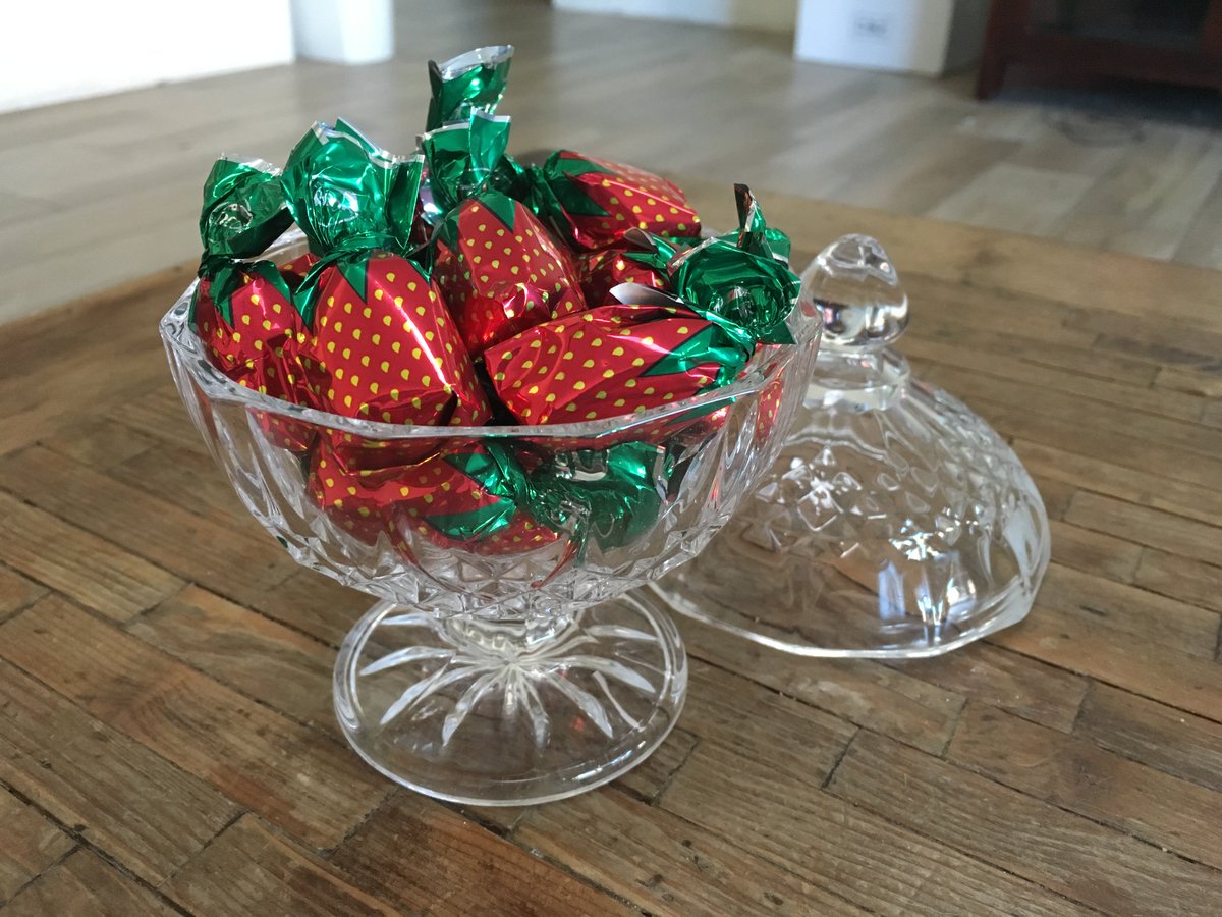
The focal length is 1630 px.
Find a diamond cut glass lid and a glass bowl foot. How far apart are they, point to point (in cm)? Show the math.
Diamond cut glass lid: pixel (874, 499), depth: about 36.1 cm
Glass bowl foot: pixel (508, 697), depth: about 32.9 cm
Difference in the image plane: about 8.8 cm
Depth difference = 36.1 - 32.9 = 3.2 cm
Straight-line distance = sqrt(difference in the image plane^2 + depth difference^2) = sqrt(8.8^2 + 3.2^2) = 9.4 cm
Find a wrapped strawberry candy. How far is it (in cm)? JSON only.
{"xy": [373, 300], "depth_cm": 26.4}
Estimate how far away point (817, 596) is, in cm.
35.4
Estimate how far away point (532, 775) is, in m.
0.31
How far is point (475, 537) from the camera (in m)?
0.27
